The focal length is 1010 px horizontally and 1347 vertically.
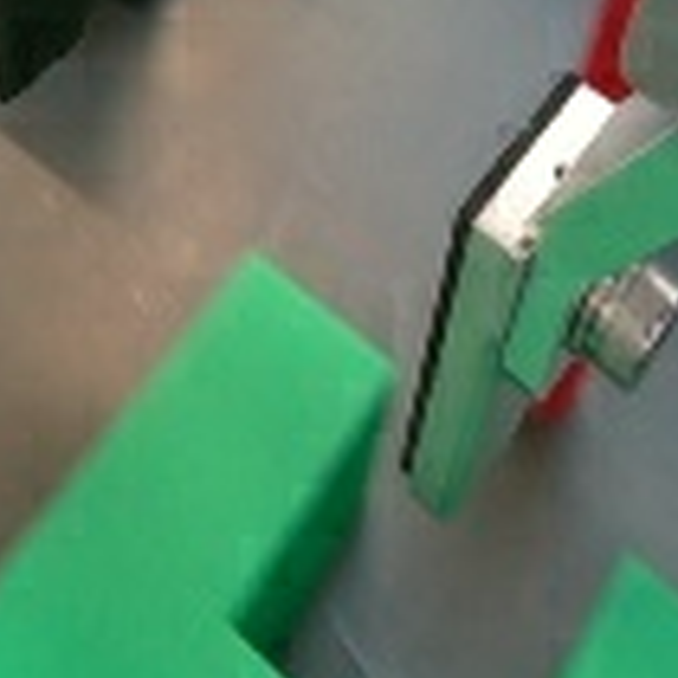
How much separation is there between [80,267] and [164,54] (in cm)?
5.4

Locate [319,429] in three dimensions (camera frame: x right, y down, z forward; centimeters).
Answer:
(-0.3, 1.1, 16.0)

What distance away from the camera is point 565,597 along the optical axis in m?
0.186

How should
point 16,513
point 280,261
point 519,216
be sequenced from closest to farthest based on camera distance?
1. point 519,216
2. point 16,513
3. point 280,261

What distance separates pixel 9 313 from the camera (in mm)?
200

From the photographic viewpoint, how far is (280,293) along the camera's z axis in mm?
172

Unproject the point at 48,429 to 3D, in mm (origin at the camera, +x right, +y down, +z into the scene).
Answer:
(-56, 13, 188)

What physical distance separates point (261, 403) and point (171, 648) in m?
0.035

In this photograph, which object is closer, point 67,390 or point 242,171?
point 67,390

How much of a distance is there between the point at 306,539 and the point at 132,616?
0.033 metres

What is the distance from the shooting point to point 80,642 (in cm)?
13.7

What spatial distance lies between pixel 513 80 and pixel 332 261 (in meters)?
0.064

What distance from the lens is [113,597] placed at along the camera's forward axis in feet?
0.463

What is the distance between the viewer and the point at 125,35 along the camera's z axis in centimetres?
24.3

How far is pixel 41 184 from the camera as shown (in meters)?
0.218

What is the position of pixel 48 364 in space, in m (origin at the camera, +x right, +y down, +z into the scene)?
(-0.058, 0.004, 0.195)

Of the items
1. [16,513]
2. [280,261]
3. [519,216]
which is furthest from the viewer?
[280,261]

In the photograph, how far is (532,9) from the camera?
0.264 meters

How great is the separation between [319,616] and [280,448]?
0.032 meters

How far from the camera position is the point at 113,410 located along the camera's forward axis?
7.56 inches

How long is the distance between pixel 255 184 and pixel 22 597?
0.105 m

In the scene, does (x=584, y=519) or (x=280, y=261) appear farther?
(x=280, y=261)

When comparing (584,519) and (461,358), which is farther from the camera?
(584,519)
